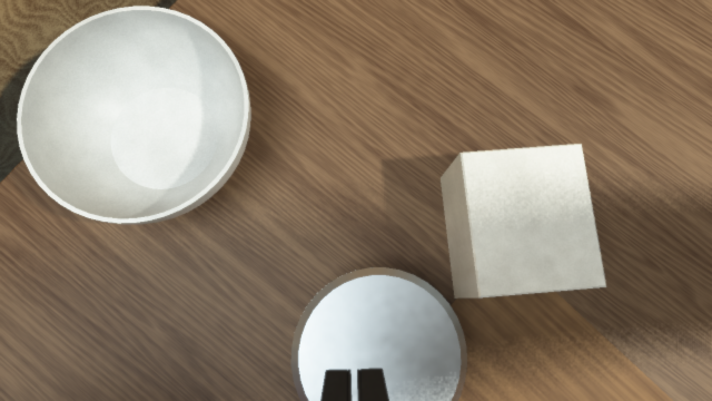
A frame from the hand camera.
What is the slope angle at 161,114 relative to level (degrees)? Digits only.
0
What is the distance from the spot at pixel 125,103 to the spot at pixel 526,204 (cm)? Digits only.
23
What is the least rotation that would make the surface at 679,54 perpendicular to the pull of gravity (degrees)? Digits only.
0
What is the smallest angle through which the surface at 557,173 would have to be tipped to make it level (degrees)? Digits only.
0
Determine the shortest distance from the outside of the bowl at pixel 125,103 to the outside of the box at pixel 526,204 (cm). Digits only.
10
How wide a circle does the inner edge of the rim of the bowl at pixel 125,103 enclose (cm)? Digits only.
11
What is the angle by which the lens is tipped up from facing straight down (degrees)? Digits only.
11
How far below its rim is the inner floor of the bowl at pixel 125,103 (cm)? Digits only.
4
